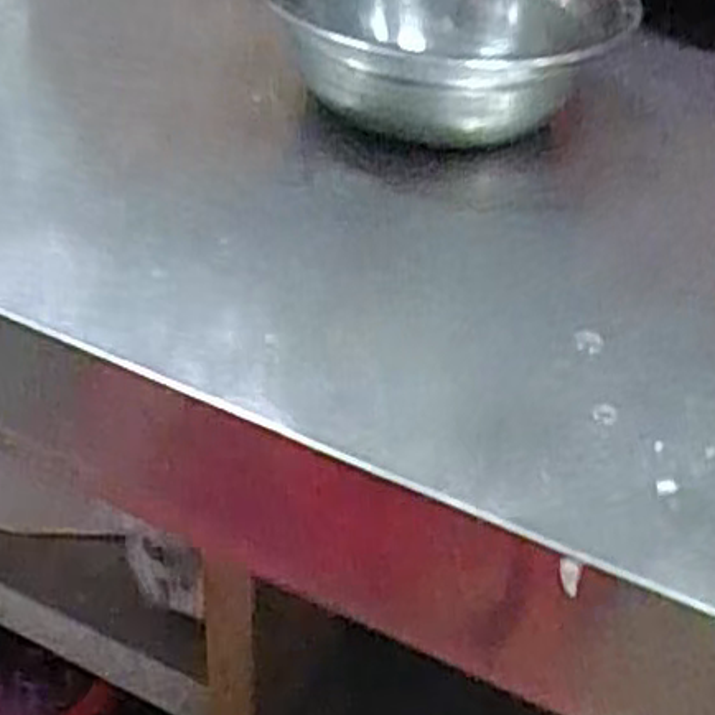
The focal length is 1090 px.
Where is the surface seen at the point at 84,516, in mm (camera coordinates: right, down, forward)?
(-169, 99, 679)

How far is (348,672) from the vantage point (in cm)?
57.7

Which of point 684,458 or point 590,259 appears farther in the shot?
point 590,259

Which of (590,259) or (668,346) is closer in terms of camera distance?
(668,346)

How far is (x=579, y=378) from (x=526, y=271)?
2.44 inches

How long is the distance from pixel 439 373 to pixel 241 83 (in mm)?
236

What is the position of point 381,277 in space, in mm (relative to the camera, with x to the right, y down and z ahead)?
(9, -29, 398)

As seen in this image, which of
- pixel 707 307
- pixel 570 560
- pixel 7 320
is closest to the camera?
pixel 570 560

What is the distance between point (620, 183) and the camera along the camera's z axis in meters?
0.476

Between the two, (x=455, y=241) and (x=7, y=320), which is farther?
(x=455, y=241)

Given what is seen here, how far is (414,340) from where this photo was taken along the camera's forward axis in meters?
0.367

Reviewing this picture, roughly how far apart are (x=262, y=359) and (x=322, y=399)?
28 millimetres

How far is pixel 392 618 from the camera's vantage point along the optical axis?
1.162 ft

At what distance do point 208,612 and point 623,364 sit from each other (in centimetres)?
31.1

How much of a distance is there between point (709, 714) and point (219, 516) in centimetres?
17.0

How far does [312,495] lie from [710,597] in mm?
124

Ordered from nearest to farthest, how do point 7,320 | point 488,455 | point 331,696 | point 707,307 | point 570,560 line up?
1. point 570,560
2. point 488,455
3. point 7,320
4. point 707,307
5. point 331,696

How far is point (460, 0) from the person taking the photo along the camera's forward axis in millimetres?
553

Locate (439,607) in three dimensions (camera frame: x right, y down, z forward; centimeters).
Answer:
(2.6, 7.9, 34.0)

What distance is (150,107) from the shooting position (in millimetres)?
532

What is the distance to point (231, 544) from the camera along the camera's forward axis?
0.377 meters

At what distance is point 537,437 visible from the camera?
33.8 centimetres

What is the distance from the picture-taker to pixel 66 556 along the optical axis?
70.4cm
